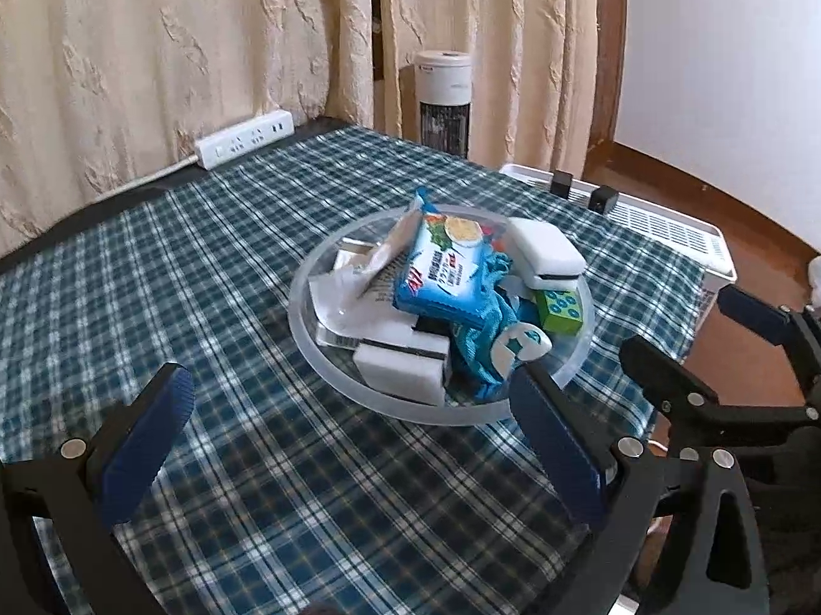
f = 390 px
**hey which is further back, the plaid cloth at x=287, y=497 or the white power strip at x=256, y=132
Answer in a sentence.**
Measured from the camera, the farther of the plaid cloth at x=287, y=497 and the white power strip at x=256, y=132 is the white power strip.

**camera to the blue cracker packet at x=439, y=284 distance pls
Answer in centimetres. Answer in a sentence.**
The estimated depth of the blue cracker packet at x=439, y=284 from the camera is 21.1 centimetres.

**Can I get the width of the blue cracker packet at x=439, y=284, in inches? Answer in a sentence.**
To fit around the blue cracker packet at x=439, y=284, the fingers should spread 1.9 inches.

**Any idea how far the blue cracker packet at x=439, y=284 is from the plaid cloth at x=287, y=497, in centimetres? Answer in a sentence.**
The direct distance between the blue cracker packet at x=439, y=284 and the plaid cloth at x=287, y=497 works out to 15.3 centimetres.

